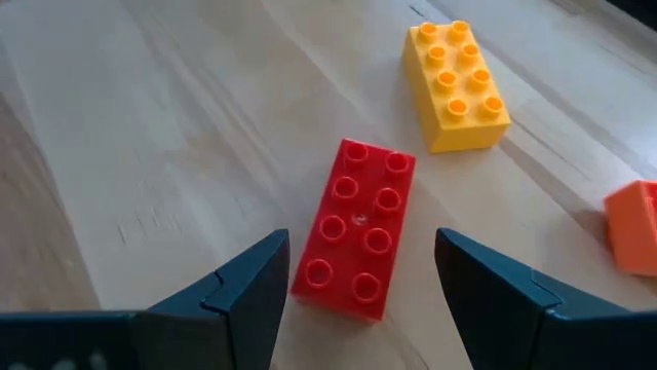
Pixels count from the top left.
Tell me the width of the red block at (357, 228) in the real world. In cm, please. Approx. 3.1 centimeters
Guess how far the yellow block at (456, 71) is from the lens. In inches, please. Approx. 6.1 inches
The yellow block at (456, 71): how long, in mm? Approx. 64 millimeters
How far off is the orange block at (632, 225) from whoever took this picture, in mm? Approx. 127 millimeters
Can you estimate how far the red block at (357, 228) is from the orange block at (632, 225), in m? Approx. 0.107 meters
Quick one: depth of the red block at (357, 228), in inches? Approx. 4.7 inches
